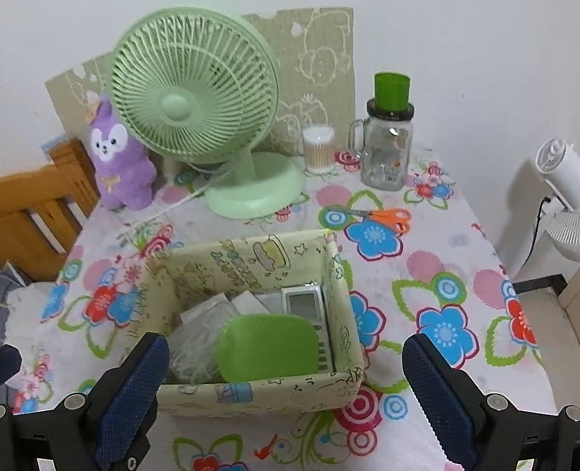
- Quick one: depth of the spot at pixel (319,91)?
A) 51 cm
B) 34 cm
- A) 51 cm
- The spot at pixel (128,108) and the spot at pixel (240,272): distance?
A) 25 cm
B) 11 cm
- A) 25 cm
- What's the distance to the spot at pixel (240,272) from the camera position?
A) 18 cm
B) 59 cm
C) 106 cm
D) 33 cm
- D) 33 cm
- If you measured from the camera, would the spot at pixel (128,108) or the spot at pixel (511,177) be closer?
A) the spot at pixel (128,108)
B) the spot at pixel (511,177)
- A) the spot at pixel (128,108)
